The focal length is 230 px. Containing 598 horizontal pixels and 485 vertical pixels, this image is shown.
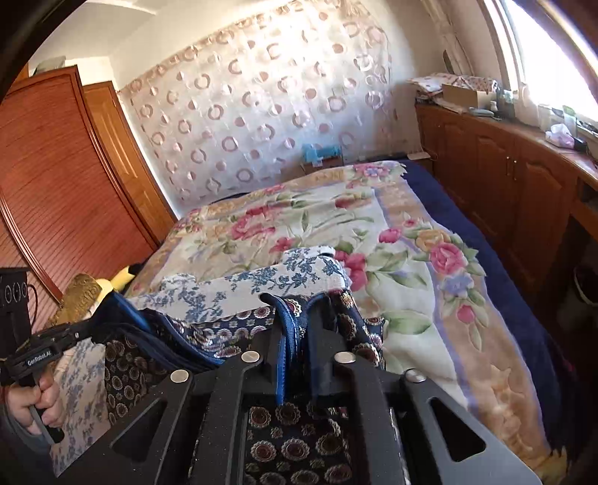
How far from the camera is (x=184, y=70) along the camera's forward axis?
133.7 centimetres

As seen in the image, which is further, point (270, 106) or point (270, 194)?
point (270, 106)

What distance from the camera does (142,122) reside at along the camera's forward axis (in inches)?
62.76

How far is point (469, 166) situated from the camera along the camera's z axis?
1.070 metres

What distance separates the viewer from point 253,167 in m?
1.910

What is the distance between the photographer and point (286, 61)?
1.341 metres

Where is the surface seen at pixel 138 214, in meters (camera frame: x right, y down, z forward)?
(-0.990, -0.258, 1.187)

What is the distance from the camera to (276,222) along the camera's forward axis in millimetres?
934

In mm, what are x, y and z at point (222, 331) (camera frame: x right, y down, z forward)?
(-54, 56, 158)

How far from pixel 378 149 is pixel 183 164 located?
5.772 feet

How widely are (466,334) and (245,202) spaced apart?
45.44 inches

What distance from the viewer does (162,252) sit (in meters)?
1.014

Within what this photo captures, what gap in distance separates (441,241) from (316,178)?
0.811 metres

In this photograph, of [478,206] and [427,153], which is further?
[427,153]

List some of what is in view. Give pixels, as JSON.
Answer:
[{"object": "wooden wardrobe", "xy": [56, 178]}]

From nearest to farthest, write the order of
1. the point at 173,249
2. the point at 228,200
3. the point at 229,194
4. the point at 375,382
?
the point at 375,382
the point at 173,249
the point at 228,200
the point at 229,194

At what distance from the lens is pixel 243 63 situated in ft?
4.417

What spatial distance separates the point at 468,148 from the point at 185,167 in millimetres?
2270
